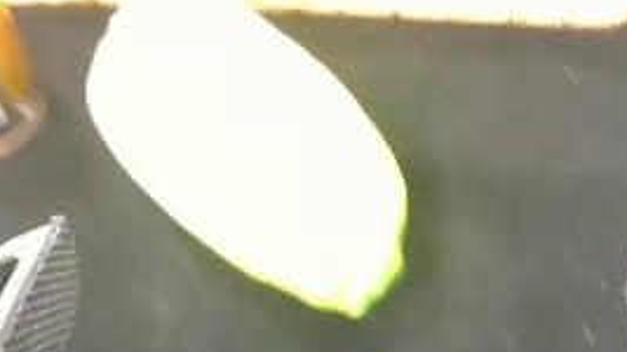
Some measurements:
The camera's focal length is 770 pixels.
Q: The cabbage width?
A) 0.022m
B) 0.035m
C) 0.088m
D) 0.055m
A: C
